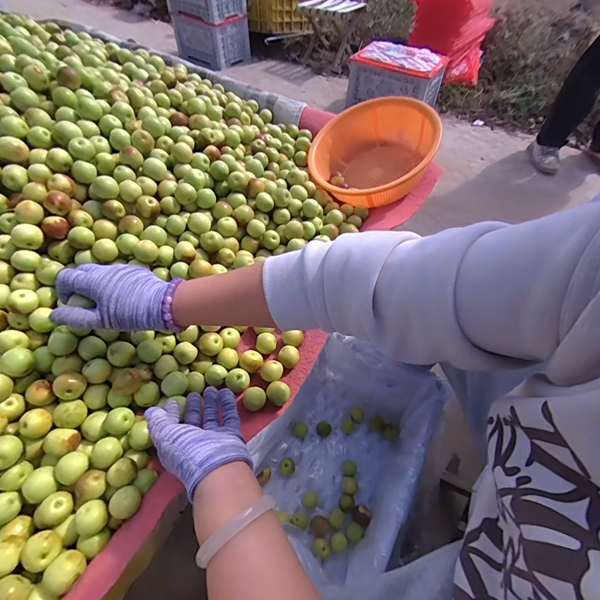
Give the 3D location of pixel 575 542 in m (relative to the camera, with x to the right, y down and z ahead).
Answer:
(0.145, 0.127, 0.176)

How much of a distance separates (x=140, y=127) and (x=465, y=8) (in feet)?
5.031

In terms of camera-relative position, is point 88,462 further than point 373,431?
No

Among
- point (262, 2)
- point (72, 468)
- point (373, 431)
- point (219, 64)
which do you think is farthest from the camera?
point (219, 64)

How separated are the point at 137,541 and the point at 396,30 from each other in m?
2.114

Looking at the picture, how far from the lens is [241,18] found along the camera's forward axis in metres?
1.657

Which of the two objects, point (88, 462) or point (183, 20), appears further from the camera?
point (183, 20)

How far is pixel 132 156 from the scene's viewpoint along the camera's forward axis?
52.6 centimetres

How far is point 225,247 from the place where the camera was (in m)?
0.559

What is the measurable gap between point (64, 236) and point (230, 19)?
66.67 inches

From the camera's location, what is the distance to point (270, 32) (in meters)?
1.722

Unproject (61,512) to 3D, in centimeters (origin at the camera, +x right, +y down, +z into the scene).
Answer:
(-26.0, 23.1, 36.4)

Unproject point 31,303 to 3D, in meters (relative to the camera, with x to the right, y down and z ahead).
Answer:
(-0.345, 0.005, 0.429)

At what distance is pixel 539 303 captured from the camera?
8.15 inches

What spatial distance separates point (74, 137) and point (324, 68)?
1.645m

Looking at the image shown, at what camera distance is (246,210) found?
1.887ft

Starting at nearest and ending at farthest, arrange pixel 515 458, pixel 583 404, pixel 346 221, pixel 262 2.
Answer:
pixel 583 404, pixel 515 458, pixel 346 221, pixel 262 2

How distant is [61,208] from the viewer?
1.523 ft

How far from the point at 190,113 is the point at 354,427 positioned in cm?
74.8

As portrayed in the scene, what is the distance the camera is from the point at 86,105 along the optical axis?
20.60 inches

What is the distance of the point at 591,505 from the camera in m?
0.194

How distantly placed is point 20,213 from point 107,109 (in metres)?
0.232

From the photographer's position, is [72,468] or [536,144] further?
[536,144]
